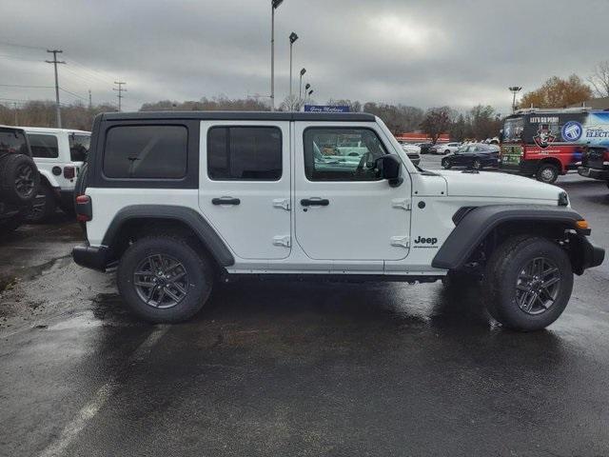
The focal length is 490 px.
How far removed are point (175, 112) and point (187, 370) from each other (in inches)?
91.7

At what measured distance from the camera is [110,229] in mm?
4523

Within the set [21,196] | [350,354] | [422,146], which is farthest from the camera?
[422,146]

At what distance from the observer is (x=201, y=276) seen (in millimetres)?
4617

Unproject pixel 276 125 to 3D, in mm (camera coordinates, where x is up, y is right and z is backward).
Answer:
(955, -260, -4527)

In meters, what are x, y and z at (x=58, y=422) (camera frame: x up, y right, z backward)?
(-1.22, -1.55, -3.09)

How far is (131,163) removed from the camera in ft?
15.1

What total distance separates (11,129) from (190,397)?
7.33 m

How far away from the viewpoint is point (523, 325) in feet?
14.6

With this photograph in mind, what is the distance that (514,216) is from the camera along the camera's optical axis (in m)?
4.24

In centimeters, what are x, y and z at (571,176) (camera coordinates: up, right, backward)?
(246, 1265, -2320)

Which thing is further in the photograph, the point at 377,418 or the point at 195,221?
the point at 195,221

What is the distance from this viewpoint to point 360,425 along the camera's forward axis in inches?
121

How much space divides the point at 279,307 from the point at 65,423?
2.56 m

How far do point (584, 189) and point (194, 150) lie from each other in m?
17.0

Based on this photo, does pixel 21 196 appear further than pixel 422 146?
No

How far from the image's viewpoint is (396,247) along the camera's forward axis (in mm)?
4516

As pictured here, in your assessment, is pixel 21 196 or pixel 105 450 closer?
pixel 105 450

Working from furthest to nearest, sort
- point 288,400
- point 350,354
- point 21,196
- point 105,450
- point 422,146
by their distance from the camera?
point 422,146, point 21,196, point 350,354, point 288,400, point 105,450

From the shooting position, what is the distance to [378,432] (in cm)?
298

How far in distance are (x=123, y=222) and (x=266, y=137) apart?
60.3 inches

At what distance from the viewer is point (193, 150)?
178 inches

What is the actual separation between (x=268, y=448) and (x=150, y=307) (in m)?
2.31
